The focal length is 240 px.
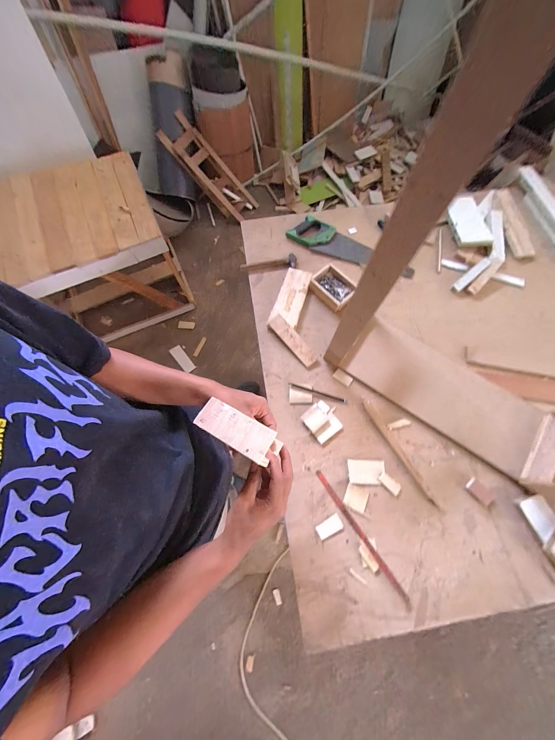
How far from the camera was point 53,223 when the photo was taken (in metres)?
1.120

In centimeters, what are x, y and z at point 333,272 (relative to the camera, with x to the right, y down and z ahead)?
(17.6, -30.9, 75.1)

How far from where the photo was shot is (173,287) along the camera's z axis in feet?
5.304

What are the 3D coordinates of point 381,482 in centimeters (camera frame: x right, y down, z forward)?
(25.4, 27.3, 58.2)

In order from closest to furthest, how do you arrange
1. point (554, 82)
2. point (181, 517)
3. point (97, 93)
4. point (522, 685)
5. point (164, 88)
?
point (181, 517)
point (522, 685)
point (554, 82)
point (164, 88)
point (97, 93)

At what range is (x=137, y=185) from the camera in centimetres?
122.2

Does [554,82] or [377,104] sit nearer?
[554,82]

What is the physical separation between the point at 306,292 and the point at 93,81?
2449mm

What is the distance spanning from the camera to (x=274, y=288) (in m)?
0.766

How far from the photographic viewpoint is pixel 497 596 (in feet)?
1.703

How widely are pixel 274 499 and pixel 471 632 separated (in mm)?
1515

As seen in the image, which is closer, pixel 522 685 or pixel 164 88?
pixel 522 685

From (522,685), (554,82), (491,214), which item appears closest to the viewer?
(491,214)

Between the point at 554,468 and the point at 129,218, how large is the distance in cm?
175.4

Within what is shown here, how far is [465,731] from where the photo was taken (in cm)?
93.8

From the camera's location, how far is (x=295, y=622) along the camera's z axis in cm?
106.0

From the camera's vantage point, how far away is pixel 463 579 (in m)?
0.533

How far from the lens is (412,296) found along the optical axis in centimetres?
74.8

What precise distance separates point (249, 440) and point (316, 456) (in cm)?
34.7

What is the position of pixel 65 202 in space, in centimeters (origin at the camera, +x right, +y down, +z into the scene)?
(-98.2, -77.6, 110.3)

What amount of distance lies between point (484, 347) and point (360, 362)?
0.374m

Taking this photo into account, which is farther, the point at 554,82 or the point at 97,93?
the point at 97,93

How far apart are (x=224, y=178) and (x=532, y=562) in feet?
7.787
